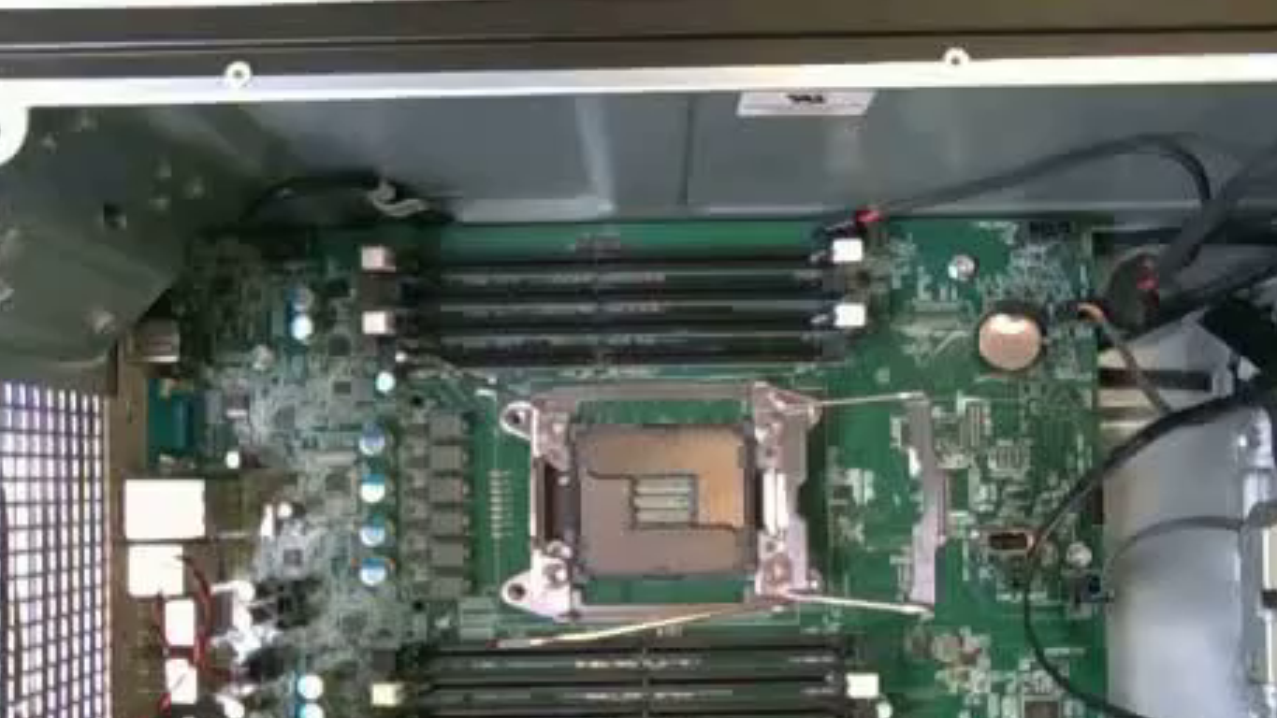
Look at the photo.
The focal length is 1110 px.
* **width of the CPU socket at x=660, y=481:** 8.5 centimeters.
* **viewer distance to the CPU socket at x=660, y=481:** 35.8 centimeters.
